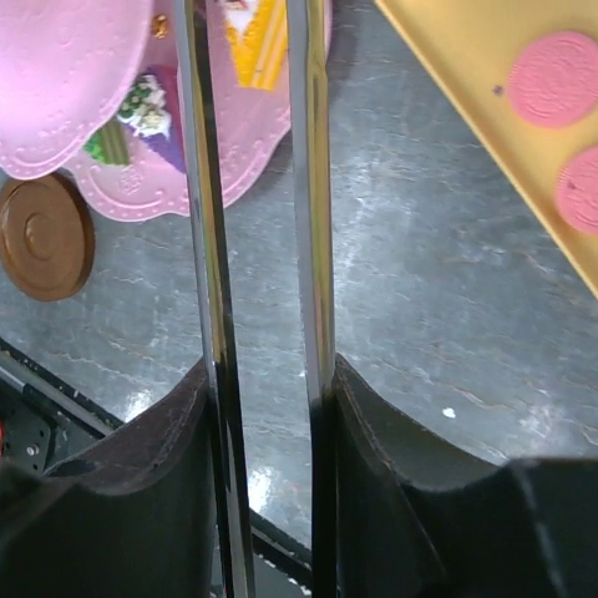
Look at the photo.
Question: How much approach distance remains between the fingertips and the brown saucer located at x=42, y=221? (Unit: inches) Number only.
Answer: 9.9

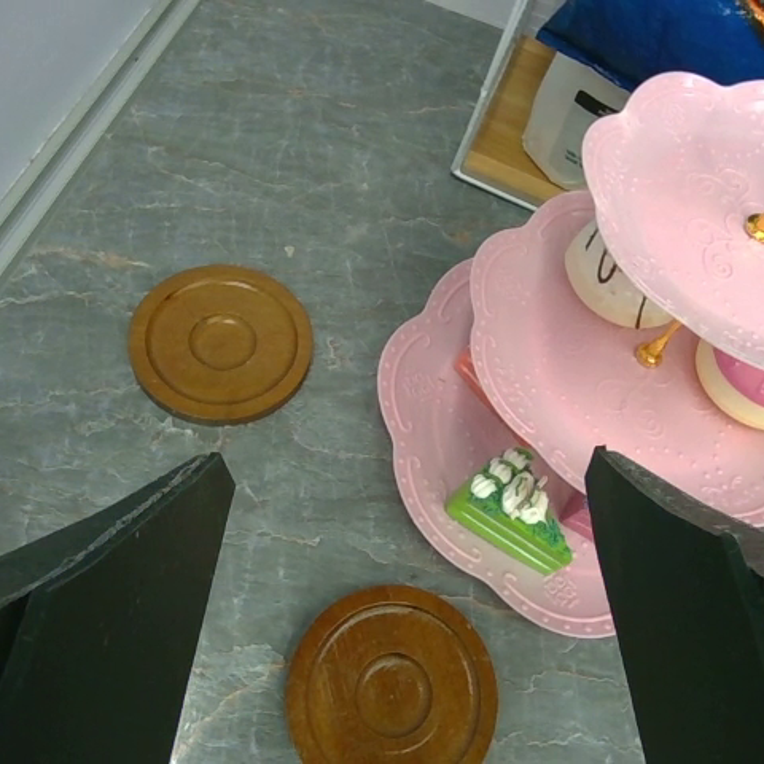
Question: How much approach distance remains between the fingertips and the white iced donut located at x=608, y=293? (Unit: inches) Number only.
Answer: 7.1

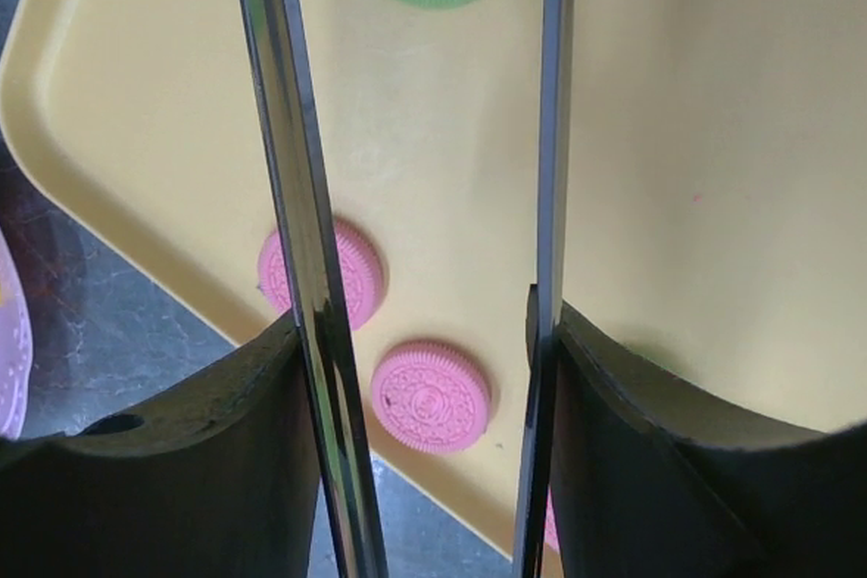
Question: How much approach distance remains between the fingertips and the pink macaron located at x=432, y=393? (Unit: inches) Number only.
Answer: 0.6

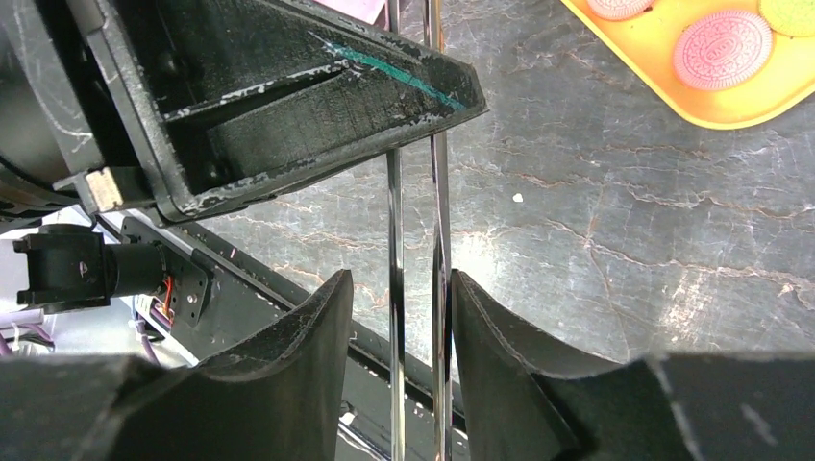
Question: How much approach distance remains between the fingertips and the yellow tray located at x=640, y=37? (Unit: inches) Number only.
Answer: 6.9

